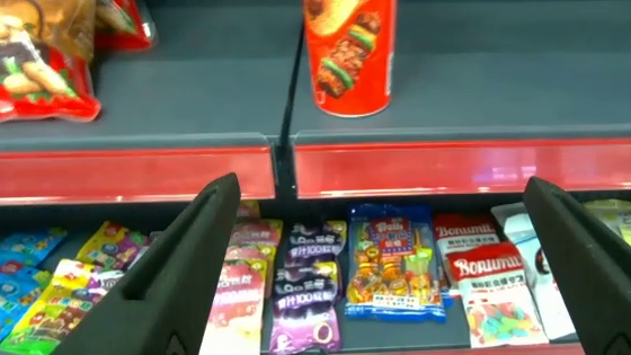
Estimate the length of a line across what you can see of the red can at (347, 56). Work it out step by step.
Actual size ~ 6.1 cm
Edges: (309, 56), (392, 56)
Size in pixels = 392 - 309 = 83 px
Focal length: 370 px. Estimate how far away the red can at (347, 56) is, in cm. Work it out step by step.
Distance from the camera = focal length * actual size / size in pixels = 370 * 6.1 / 83 = 27.2 cm
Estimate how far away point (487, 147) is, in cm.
27.1
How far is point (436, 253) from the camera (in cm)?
68.0
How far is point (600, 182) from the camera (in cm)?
28.5
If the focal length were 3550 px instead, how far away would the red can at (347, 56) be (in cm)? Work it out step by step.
Distance from the camera = focal length * actual size / size in pixels = 3550 * 6.1 / 83 = 260.9 cm
